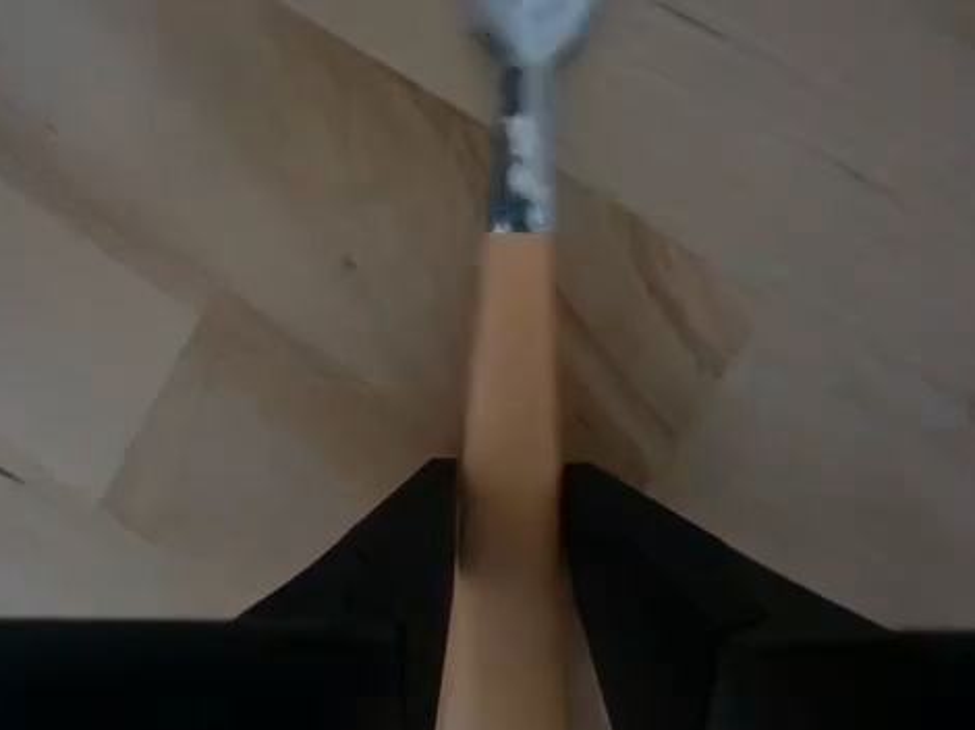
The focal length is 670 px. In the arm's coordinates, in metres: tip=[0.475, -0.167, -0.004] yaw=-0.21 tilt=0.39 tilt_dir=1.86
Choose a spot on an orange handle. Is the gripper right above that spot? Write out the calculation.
Orange handle: pixel (505, 675)
Where the gripper would land: (522, 496)
Offset right in the picture ≈ -0.002 m
Offset up in the picture ≈ -0.025 m
Picture right, in the arm's axes = (cos(yaw), sin(yaw)) = (cos(-0.21), sin(-0.21)) = (0.978, -0.208)
Picture up, in the arm's axes = (-sin(yaw), cos(yaw)) = (0.208, 0.978)
Move = offset right · picture right + offset up · picture up = -0.002 · (0.978, -0.208) + (-0.025) · (0.208, 0.978) = (-0.007, -0.024) m
New position = tip + move = (0.475, -0.167) + (-0.007, -0.024) = (0.468, -0.191) m
Distance to move = √((-0.007)² + (-0.024)²) = 0.025 m
Lined up (within 0.02 m)? 0.025 ≥ 0.02, so no
